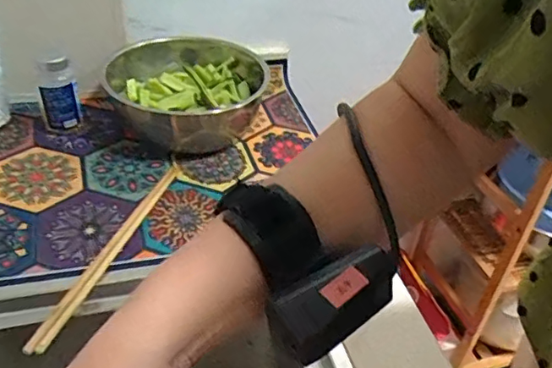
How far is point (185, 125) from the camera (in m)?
0.719
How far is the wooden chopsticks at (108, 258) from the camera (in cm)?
57.4
